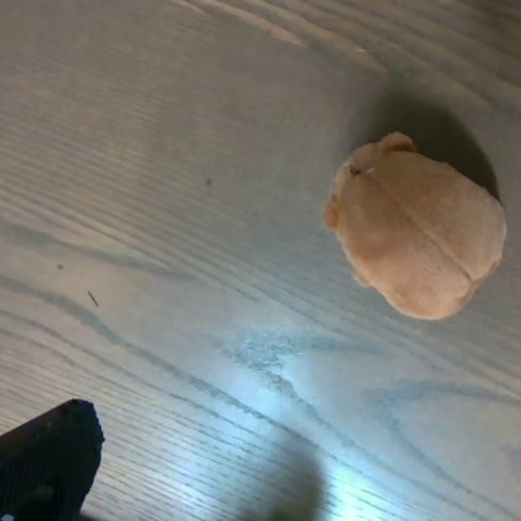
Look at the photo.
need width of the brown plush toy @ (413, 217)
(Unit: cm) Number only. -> 10.4
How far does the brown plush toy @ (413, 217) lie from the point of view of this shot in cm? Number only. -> 24.8
